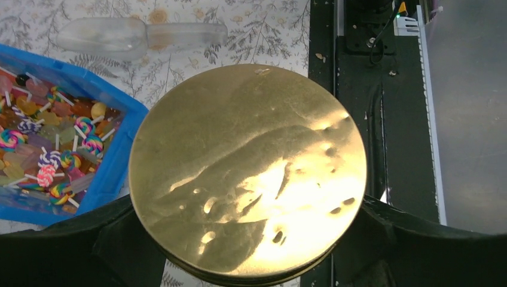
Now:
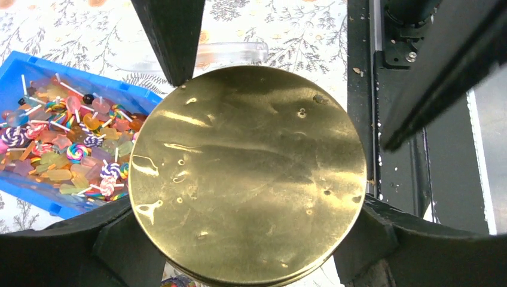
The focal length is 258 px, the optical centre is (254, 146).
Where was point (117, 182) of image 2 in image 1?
[57, 171]
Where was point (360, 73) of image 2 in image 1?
[322, 59]
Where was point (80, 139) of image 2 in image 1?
[13, 124]
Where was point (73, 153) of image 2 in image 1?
[5, 140]
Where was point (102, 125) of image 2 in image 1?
[40, 110]
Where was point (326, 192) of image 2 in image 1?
moved
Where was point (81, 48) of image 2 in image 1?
[22, 25]
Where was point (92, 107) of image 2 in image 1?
[27, 89]
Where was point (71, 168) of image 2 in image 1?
[4, 157]
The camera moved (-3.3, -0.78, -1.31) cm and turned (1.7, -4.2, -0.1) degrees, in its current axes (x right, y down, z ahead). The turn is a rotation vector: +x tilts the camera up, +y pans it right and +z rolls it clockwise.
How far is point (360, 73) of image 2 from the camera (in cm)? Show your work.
Match in image 1: (322, 59)
Lens distortion: small
Without the rotation = (322, 59) rotated by (-1.7, 4.2, 0.1) degrees = (342, 66)
Disparity in x = 342 − 360 = -18 px
Pixels from centre = 342 − 254 = 88 px
Depth = (focal length × move right − pixels from centre × move ahead) ÷ disparity = (258 × (-3.3) − 88 × (-1.31)) ÷ (-18) = (-851.4 − (-115.28)) ÷ (-18) = -736.12 ÷ (-18) = 40.9 cm
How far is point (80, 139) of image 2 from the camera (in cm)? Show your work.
Match in image 1: (13, 124)
Lens distortion: small
Without the rotation = (13, 124) rotated by (-1.7, 4.2, 0.1) degrees = (47, 132)
Disparity in x = 47 − 80 = -33 px
Pixels from centre = 47 − 254 = -207 px
Depth = (focal length × move right − pixels from centre × move ahead) ÷ disparity = (258 × (-3.3) − (-207) × (-1.31)) ÷ (-33) = (-851.4 − 271.17) ÷ (-33) = -1122.57 ÷ (-33) = 34.0 cm
